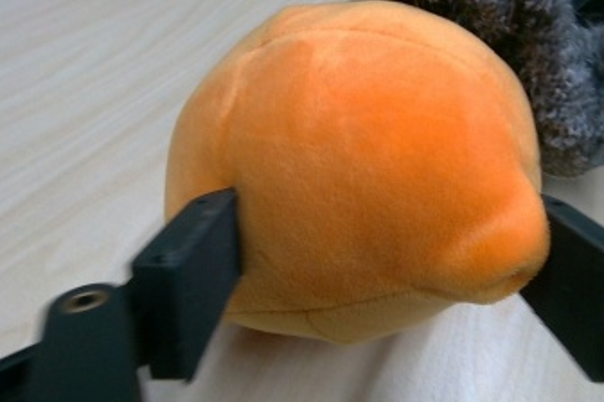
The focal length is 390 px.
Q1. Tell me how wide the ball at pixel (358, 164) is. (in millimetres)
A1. About 91mm.

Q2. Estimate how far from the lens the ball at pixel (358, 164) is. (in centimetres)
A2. About 7.4cm.

